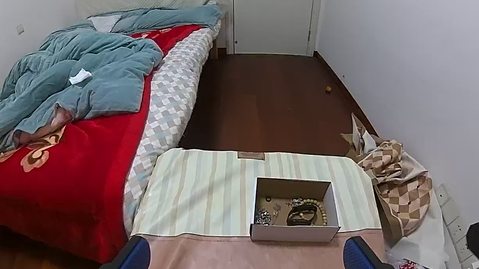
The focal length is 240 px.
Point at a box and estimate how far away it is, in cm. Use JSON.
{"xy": [281, 191], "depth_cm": 55.5}
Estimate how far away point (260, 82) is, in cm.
189.2
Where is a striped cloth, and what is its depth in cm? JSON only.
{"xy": [198, 192], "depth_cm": 57.2}
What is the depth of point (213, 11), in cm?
166.7
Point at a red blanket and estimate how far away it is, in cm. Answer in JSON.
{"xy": [66, 203], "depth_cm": 51.1}
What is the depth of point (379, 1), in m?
1.031
